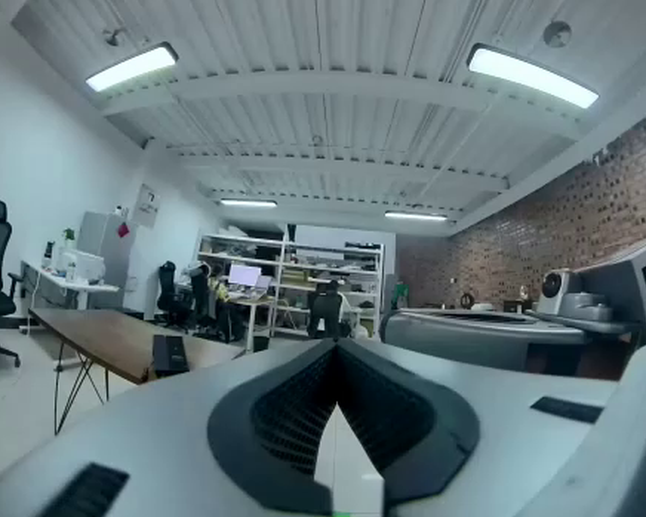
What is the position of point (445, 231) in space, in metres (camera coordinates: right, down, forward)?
(2.676, -0.528, 4.476)

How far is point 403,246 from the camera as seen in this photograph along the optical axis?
19.682 ft

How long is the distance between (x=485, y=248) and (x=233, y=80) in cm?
425.8

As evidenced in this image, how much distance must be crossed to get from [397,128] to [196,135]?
8.881ft

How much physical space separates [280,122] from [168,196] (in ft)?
7.91

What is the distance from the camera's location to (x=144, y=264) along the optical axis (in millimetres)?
2950

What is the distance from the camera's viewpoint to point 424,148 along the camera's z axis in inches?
94.63

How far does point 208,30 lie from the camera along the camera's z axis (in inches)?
43.66

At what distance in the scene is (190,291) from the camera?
147.94 inches

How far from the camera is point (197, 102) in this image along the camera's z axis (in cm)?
197.9

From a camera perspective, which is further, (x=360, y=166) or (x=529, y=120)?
(x=360, y=166)

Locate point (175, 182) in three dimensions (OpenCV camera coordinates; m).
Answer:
(-2.600, -1.235, 3.392)

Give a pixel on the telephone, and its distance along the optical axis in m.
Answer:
[171,354], 0.716 m

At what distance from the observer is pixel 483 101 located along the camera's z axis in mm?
1369

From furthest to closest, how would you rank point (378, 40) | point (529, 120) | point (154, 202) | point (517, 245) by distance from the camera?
point (154, 202) > point (517, 245) > point (529, 120) > point (378, 40)

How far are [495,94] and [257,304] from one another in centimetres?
383.4

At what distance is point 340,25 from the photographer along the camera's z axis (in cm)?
107.0

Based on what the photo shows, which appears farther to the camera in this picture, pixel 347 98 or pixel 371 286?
pixel 371 286
